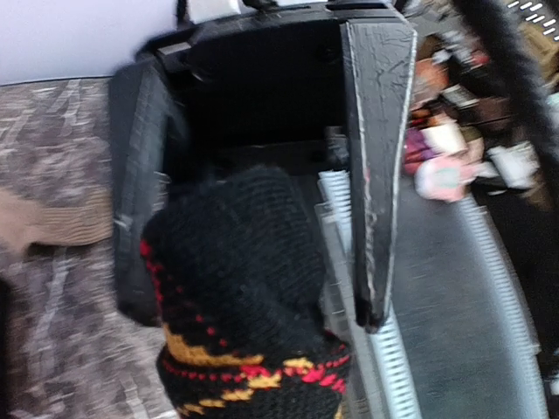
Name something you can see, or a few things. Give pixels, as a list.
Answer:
- bunched argyle sock [245,253]

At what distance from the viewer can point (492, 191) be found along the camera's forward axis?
0.705 m

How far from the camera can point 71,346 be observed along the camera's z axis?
274 millimetres

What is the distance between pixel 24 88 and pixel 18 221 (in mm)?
372

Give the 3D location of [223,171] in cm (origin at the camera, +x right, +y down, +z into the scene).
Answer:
(-2.2, -1.7, 13.1)

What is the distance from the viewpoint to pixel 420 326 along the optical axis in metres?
0.406

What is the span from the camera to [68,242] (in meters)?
0.336

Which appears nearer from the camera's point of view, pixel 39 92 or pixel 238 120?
pixel 238 120

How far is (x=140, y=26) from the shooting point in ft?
1.739

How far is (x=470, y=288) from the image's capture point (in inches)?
18.71

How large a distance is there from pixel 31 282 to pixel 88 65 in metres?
0.536

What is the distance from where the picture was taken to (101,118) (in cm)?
47.5

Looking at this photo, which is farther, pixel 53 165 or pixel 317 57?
pixel 53 165

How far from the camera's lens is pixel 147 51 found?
100 mm

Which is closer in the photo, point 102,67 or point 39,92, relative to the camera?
point 39,92

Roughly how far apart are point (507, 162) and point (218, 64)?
0.997 metres

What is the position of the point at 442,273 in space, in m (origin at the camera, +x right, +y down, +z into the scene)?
(0.308, 0.114, 0.476)

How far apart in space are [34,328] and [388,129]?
0.410m
